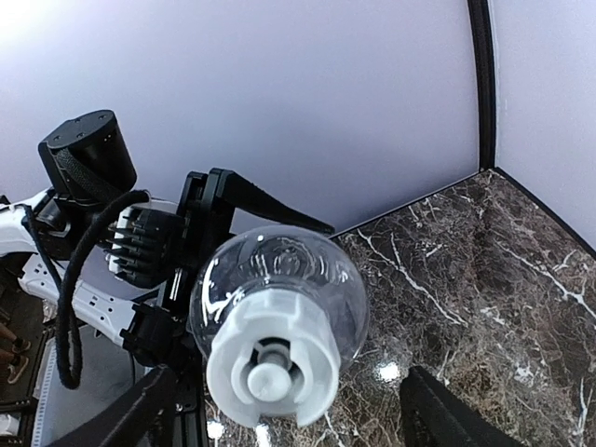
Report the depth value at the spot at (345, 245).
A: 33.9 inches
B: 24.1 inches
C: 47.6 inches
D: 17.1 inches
B
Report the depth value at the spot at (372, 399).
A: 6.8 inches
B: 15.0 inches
B
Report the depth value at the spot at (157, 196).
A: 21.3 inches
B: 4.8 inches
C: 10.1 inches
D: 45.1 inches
A
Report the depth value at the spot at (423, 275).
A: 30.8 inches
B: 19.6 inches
B
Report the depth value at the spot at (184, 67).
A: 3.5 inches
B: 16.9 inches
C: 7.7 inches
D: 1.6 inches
B
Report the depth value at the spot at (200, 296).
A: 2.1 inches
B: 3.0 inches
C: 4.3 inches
C
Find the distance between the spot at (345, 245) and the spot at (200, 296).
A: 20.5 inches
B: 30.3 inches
A
